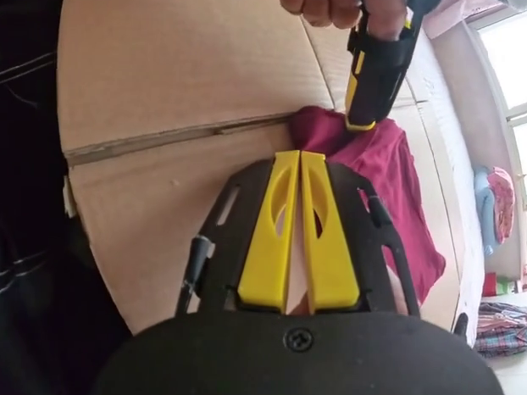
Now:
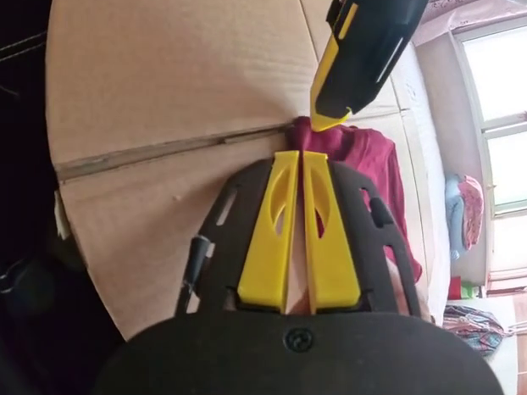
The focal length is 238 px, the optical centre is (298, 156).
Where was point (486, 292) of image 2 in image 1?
[522, 287]
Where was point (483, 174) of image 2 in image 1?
[511, 163]
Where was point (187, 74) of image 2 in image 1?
[182, 72]
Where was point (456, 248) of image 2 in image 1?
[489, 243]
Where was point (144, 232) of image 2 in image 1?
[144, 215]
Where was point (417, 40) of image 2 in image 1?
[431, 33]
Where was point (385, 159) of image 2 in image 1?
[395, 149]
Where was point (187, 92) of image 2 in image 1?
[183, 88]
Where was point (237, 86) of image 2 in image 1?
[232, 81]
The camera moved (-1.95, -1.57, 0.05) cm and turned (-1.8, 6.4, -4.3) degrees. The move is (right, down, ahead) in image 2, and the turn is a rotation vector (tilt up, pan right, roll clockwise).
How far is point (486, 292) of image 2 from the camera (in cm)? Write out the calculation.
Match in image 1: (522, 287)
Lens distortion: too large to triangulate
Depth by eye ≈ 169.4 cm
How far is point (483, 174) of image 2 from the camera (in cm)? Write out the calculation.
Match in image 1: (511, 163)
Lens distortion: too large to triangulate
Depth by eye ≈ 171.9 cm
